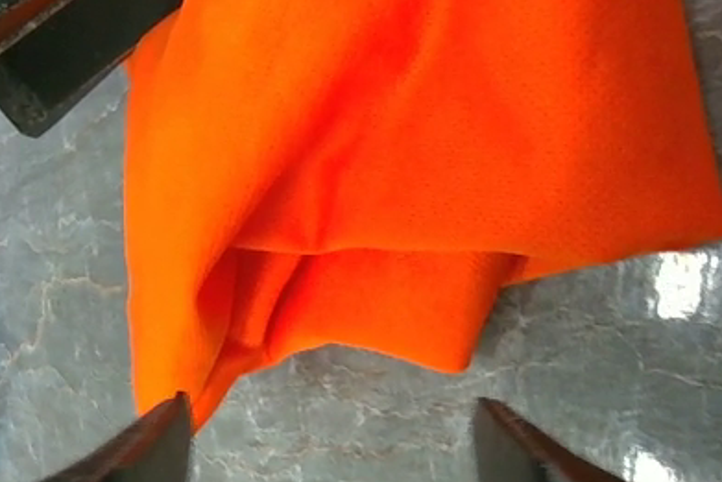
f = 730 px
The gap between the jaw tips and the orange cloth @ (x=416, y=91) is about 7 cm.
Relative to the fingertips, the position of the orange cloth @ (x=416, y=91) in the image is higher.
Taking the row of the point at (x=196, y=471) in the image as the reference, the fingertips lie above it.
